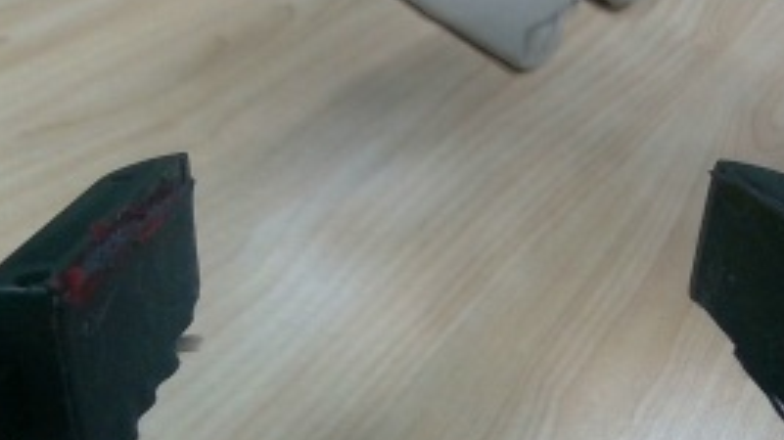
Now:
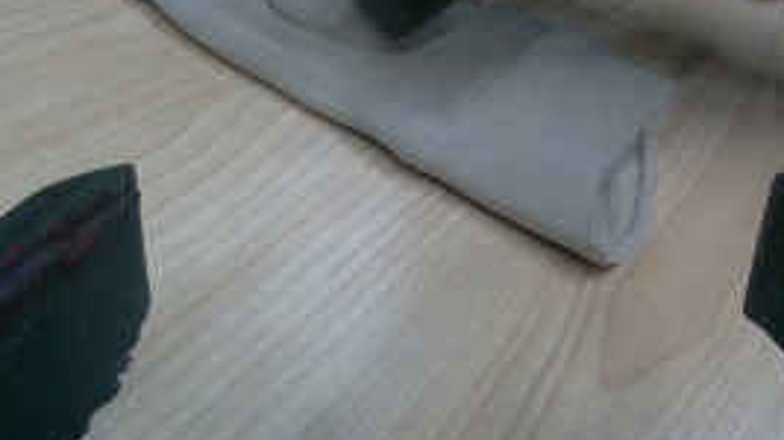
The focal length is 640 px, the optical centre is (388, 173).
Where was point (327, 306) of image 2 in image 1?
[360, 406]
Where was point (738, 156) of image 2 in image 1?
[665, 275]
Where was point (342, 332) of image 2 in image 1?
[371, 427]
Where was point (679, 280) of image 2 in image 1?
[610, 385]
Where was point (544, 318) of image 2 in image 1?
[512, 416]
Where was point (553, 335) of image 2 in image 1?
[518, 431]
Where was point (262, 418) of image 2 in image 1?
out of view
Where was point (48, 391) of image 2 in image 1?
on the gripper
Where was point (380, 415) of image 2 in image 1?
out of view
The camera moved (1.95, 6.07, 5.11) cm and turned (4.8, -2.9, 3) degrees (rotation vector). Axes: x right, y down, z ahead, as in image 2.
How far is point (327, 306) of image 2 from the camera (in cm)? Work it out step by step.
Match in image 1: (360, 406)
Lens distortion: small
Without the rotation = (360, 406) rotated by (-4.8, 2.9, -3) degrees = (406, 469)
Parallax in y = 469 - 306 = 163 px
Pixels from centre = 469 - 173 = 296 px
Depth = (focal length * move down - pixels from centre * move ahead) / parallax = (640 * 6.07 - 296 * 5.11) / 163 = (3884.8 - 1512.56) / 163 = 2372.24 / 163 = 14.6 cm
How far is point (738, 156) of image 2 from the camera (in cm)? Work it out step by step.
Match in image 1: (665, 275)
Lens distortion: small
Without the rotation = (665, 275) rotated by (-4.8, 2.9, -3) degrees = (716, 318)
Parallax in y = 318 - 156 = 162 px
Pixels from centre = 318 - 173 = 145 px
Depth = (focal length * move down - pixels from centre * move ahead) / parallax = (640 * 6.07 - 145 * 5.11) / 162 = (3884.8 - 740.95) / 162 = 3143.85 / 162 = 19.4 cm
